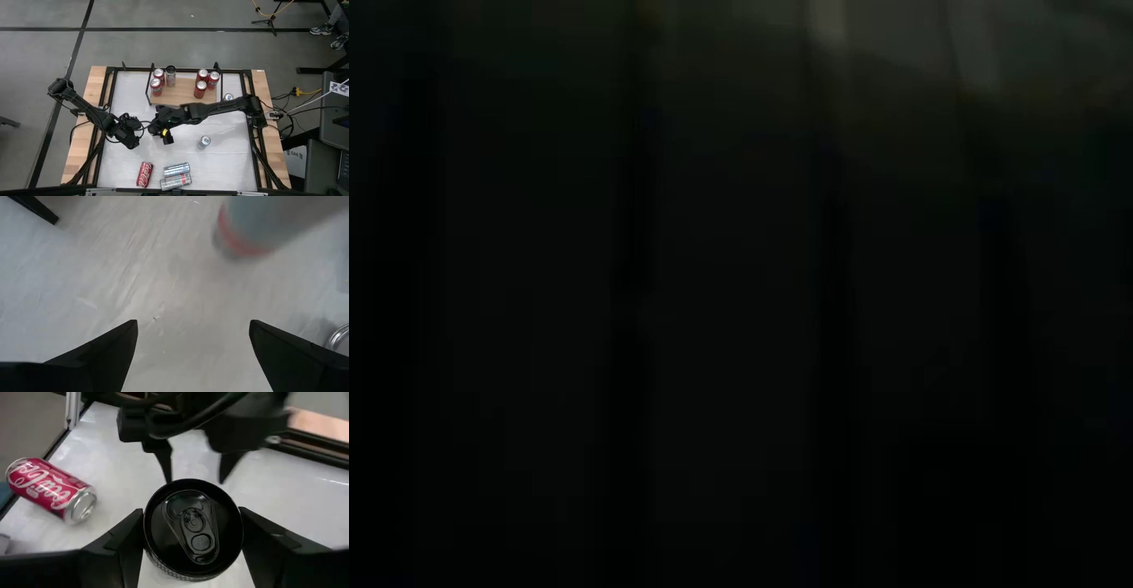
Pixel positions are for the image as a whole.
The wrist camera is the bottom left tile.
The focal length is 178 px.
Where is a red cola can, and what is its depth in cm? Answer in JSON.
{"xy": [49, 490], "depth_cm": 25.4}
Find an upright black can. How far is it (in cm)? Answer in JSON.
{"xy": [192, 528], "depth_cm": 9.5}
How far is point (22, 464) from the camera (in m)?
0.267
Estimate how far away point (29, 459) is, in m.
0.280
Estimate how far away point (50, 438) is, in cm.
37.2
